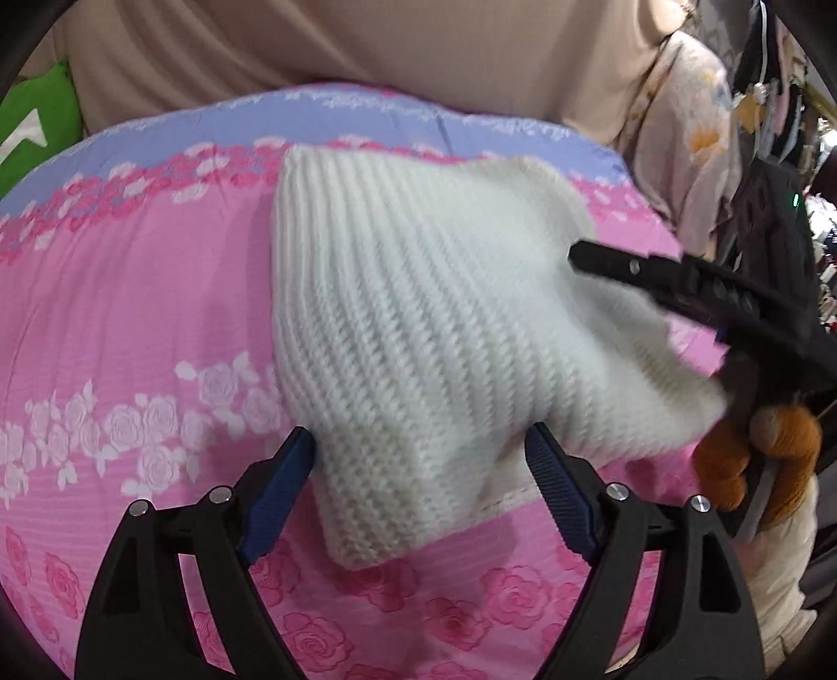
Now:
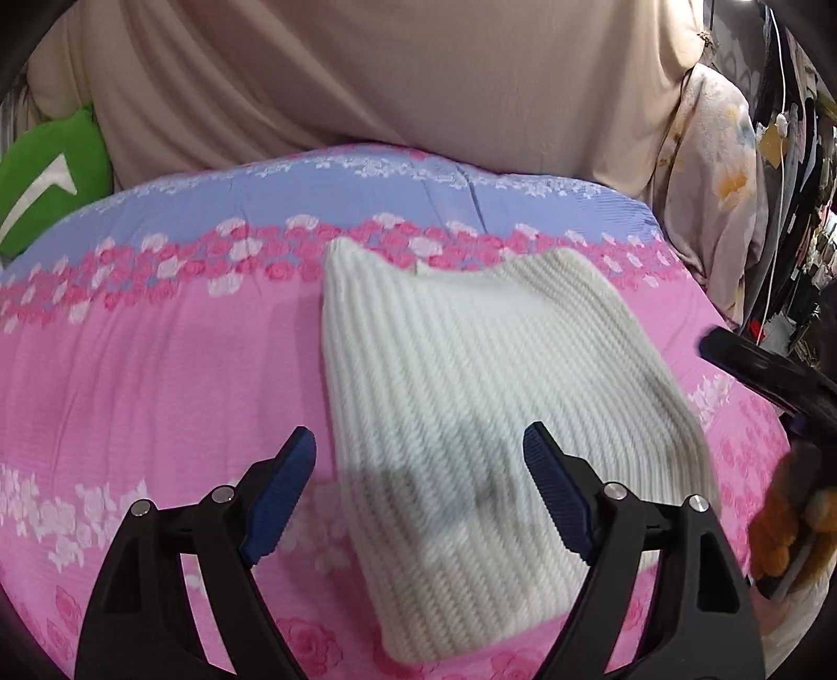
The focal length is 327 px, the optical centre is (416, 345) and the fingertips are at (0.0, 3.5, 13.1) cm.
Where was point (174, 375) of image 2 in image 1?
[132, 276]
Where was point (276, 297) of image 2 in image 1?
[240, 199]
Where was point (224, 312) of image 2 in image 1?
[187, 216]
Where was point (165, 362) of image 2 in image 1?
[124, 266]
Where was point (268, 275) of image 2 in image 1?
[233, 182]
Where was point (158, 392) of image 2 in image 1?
[113, 295]
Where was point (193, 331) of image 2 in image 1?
[154, 237]
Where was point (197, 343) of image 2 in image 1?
[158, 244]
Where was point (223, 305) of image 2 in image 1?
[187, 210]
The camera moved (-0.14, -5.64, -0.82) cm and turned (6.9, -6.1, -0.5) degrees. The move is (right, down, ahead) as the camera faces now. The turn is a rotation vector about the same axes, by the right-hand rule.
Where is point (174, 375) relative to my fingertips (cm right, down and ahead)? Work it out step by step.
Match in image 1: (132, 276)
Lens distortion: too large to triangulate
Estimated depth ≈ 20.6 cm
Right of the camera ≈ -19.2 cm
Down from the camera ≈ 2.4 cm
From the fingertips = (right, down, depth) - fingertips = (-19.2, 2.4, 20.6) - (0.0, 3.5, 13.1) = (-19.2, -1.1, 7.5) cm
Would the fingertips close on that exact spot? no
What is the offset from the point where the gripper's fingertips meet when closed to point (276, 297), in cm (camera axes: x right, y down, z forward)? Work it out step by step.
Match in image 1: (240, 199)
Lens distortion: too large to triangulate
Estimated depth ≈ 27.7 cm
Right of the camera ≈ -12.8 cm
Down from the camera ≈ -4.4 cm
From the fingertips = (right, down, depth) - fingertips = (-12.8, -4.4, 27.7) - (0.0, 3.5, 13.1) = (-12.8, -7.9, 14.6) cm
Would the fingertips close on that exact spot? no
